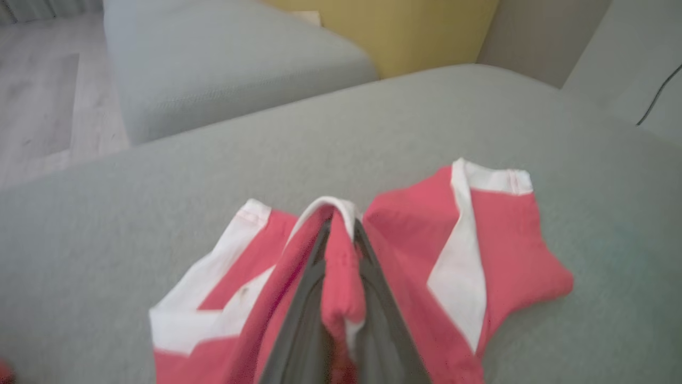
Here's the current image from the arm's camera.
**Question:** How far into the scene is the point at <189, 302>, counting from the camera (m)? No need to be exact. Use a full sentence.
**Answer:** From the lens, the point at <189, 302> is about 0.15 meters away.

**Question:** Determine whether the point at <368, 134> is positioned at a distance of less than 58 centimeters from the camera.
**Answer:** Yes.

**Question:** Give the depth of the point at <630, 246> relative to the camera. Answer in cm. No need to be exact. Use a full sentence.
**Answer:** The estimated depth of the point at <630, 246> from the camera is 22 centimeters.

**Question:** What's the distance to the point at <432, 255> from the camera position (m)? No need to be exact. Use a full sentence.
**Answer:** The range from the camera to the point at <432, 255> is 0.17 meters.

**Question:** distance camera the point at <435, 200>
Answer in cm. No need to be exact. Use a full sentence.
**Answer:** Along the camera's viewing axis, the point at <435, 200> is 19 centimeters out.

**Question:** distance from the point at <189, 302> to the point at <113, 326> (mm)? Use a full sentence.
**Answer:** The straight-line distance between the point at <189, 302> and the point at <113, 326> is 45 millimeters.

